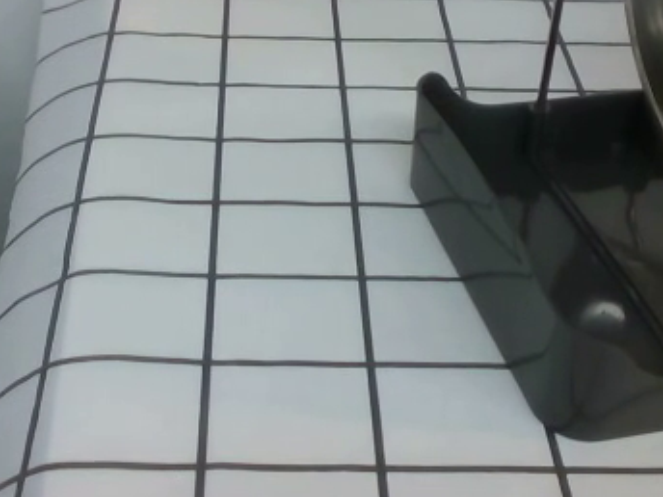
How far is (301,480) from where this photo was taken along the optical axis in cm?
32.5

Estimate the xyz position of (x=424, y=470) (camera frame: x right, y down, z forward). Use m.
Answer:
(0.027, 0.063, 0.330)

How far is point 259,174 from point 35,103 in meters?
0.116

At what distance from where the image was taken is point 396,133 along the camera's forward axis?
473mm

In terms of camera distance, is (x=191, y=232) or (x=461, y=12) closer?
(x=191, y=232)

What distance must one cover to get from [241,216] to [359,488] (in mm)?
131

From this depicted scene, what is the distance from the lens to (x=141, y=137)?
46.0 cm

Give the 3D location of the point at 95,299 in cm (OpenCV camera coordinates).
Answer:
(-7.8, 1.7, 38.1)

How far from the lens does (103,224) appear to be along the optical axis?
41.4cm

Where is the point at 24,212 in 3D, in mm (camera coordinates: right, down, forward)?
(-114, -13, 428)

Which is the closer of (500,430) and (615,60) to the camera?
(500,430)

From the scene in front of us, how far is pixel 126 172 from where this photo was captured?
1.443ft

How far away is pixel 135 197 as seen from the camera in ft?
1.404

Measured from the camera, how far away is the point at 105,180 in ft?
1.429

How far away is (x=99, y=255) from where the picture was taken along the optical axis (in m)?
0.400

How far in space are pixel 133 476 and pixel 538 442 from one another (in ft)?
0.386

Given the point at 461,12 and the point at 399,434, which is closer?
the point at 399,434

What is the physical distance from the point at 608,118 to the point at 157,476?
0.792 feet

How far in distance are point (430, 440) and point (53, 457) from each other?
108mm

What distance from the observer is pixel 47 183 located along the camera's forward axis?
43.7 centimetres

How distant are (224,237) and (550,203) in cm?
12.6
